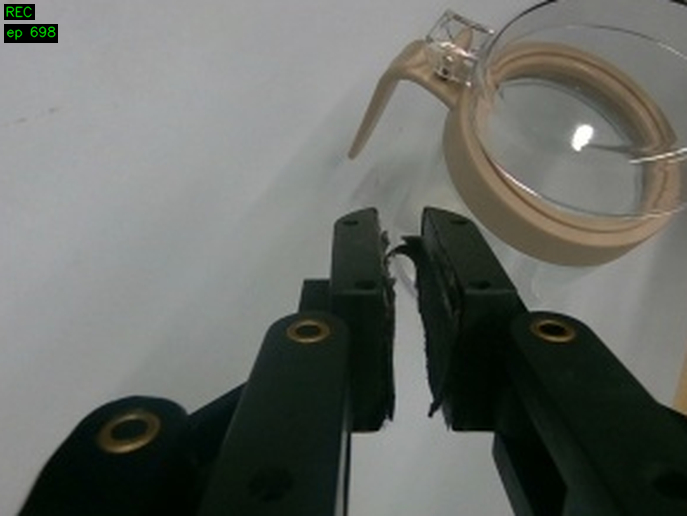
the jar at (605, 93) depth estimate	176 millimetres
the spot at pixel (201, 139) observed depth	248 millimetres
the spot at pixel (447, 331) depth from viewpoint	86 millimetres
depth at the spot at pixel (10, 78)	244 millimetres
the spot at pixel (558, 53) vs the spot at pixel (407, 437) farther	the spot at pixel (407, 437)
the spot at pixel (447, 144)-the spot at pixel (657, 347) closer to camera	the spot at pixel (447, 144)
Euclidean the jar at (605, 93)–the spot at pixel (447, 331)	136 millimetres
